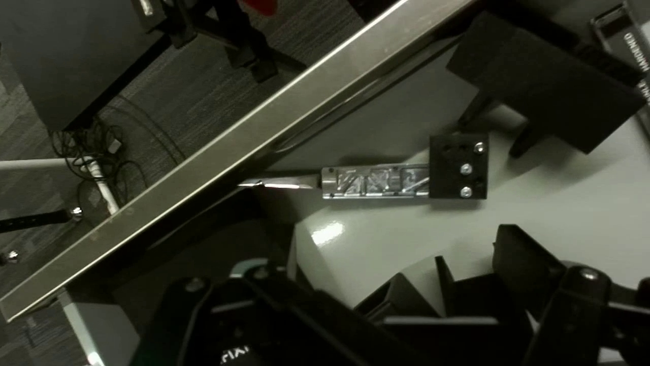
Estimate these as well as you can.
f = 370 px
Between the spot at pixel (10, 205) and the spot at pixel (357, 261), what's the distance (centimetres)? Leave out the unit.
201.3
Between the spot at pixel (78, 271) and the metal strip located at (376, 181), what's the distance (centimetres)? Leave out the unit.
19.2
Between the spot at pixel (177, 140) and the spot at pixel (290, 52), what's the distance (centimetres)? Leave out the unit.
49.7
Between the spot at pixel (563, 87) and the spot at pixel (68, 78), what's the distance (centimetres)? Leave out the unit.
35.0
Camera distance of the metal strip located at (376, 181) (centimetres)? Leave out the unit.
22.1
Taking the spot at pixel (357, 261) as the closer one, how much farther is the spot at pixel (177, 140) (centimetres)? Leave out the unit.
102.6
